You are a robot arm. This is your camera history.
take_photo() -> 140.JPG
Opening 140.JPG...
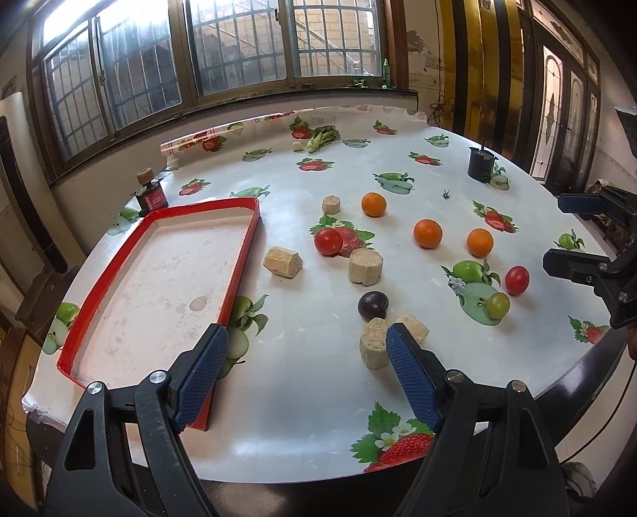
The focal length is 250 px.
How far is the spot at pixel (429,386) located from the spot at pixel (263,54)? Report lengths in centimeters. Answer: 172.8
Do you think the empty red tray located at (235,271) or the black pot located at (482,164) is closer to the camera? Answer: empty red tray
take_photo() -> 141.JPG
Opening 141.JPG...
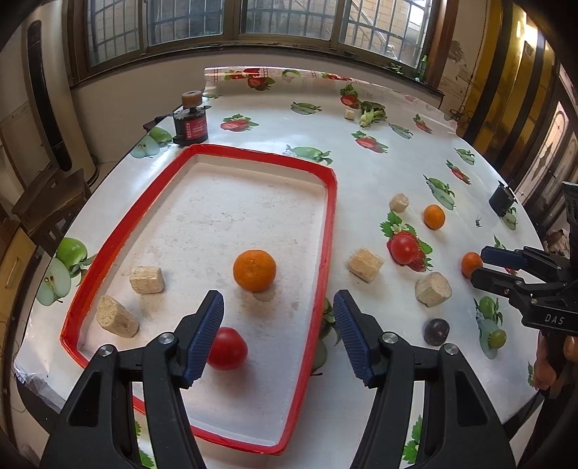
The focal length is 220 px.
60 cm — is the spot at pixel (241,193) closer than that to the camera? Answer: Yes.
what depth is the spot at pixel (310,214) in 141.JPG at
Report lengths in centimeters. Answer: 25.5
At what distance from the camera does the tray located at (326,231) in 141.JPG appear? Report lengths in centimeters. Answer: 22.0
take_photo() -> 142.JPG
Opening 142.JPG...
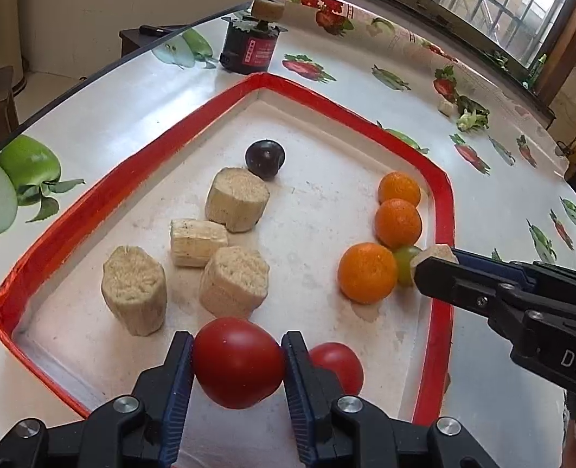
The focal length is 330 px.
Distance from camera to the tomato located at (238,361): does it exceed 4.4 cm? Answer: Yes.
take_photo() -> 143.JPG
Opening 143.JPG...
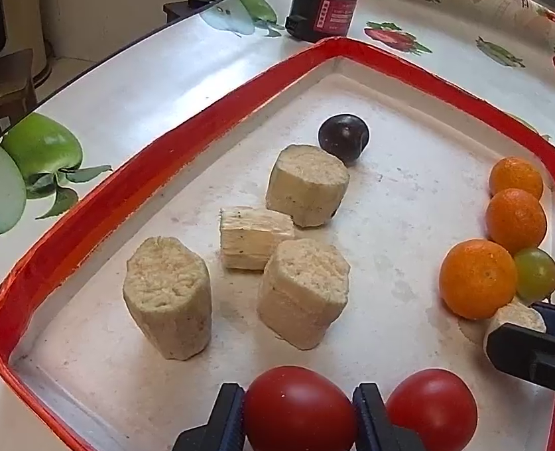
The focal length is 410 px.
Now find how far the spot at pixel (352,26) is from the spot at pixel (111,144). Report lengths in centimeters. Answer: 31.2
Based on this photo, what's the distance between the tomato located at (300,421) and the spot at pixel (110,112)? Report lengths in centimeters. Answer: 19.6
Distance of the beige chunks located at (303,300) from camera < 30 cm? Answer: Yes.
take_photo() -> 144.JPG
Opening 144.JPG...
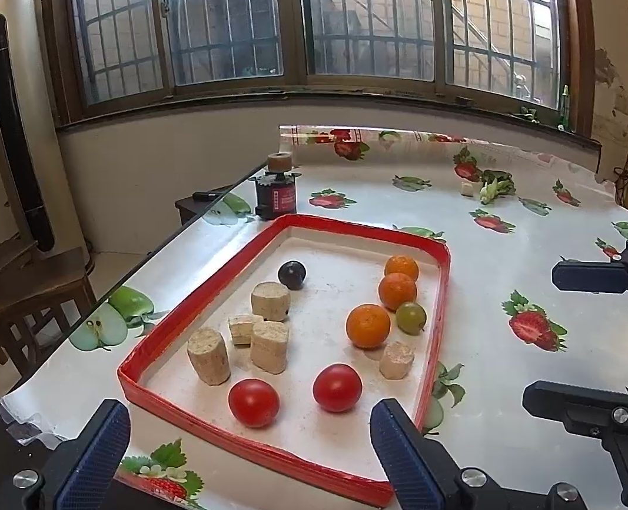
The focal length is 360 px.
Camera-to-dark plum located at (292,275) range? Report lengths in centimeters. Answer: 35.3
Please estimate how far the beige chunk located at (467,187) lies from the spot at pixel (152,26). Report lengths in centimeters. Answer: 181.3
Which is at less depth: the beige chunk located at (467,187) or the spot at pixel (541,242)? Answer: spot at pixel (541,242)
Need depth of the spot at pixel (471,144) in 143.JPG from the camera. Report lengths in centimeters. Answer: 27.2
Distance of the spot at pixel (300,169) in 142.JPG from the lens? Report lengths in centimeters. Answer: 25.8
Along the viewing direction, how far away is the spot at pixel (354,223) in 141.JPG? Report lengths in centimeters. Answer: 25.5
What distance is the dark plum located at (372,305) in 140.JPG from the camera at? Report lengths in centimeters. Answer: 19.9
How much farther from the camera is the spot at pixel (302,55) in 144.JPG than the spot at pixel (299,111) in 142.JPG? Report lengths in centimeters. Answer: 114.8
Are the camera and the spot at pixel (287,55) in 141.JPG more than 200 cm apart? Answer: No.
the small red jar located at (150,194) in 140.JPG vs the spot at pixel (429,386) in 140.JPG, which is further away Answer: small red jar located at (150,194) in 140.JPG
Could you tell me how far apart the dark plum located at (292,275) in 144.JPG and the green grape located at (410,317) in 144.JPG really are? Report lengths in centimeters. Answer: 12.1
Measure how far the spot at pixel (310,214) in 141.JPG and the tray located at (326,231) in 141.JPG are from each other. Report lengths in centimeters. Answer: 4.1
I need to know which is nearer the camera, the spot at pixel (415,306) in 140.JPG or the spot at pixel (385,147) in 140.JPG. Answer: spot at pixel (415,306) in 140.JPG
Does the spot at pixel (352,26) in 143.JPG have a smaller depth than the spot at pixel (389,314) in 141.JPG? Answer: No.
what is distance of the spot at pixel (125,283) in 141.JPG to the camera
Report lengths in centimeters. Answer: 17.9
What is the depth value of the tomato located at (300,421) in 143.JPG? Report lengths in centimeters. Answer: 9.7
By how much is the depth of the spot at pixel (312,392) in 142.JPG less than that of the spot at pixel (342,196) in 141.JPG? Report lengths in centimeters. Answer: 19.8
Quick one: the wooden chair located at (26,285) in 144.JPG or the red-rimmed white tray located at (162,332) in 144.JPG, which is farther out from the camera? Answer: wooden chair
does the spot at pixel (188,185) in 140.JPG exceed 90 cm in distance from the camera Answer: No.
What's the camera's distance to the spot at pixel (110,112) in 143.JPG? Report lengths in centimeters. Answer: 21.6
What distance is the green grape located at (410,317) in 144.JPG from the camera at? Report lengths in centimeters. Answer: 29.8
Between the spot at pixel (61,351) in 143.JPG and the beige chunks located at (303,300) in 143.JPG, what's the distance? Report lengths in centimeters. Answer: 9.1
